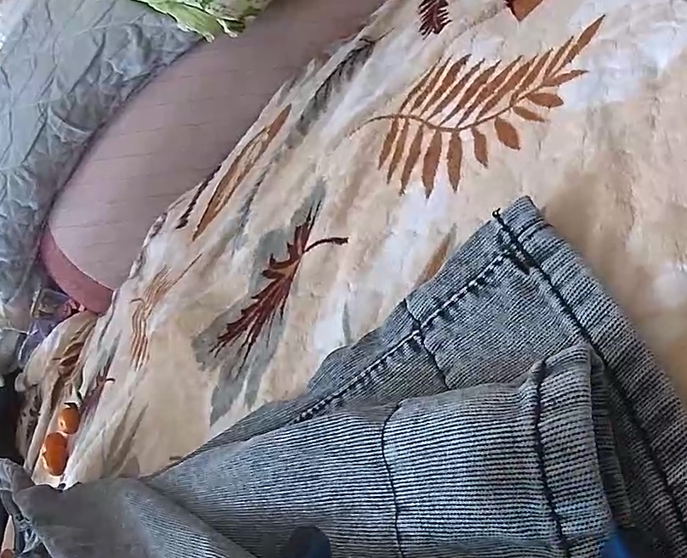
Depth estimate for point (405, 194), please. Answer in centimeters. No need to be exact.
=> ~28 cm.
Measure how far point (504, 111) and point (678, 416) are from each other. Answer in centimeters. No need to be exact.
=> ~20 cm.
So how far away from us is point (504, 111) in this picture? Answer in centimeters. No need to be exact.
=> ~26 cm.
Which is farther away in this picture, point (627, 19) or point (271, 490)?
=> Point (627, 19).
